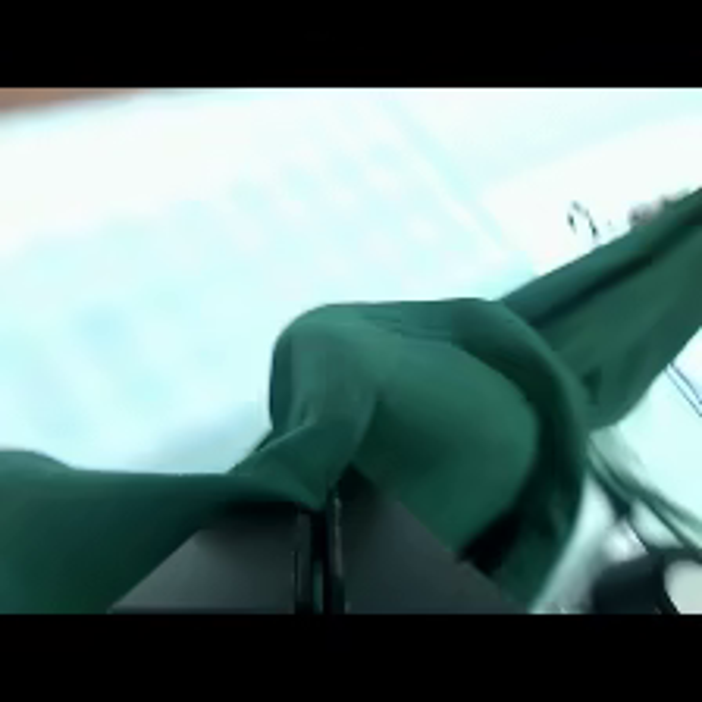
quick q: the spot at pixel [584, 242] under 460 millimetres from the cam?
No.

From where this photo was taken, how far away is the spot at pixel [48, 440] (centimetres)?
I'd say 56.8 centimetres.

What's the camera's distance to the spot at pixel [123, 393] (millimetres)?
The camera is 617 millimetres from the spot at pixel [123, 393].

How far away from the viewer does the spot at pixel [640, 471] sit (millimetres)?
Depth: 834 millimetres.

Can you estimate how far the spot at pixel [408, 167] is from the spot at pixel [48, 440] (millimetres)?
Best guess: 578 millimetres.

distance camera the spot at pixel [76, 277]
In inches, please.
About 25.8 inches.

